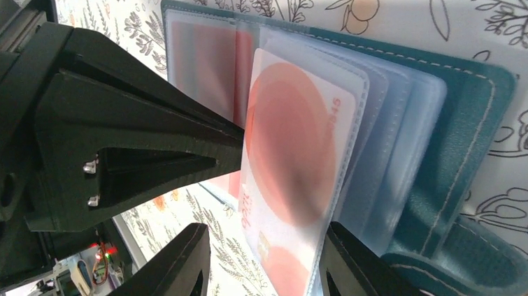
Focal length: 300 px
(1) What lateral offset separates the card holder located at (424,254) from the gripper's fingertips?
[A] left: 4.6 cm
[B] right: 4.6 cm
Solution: [B]
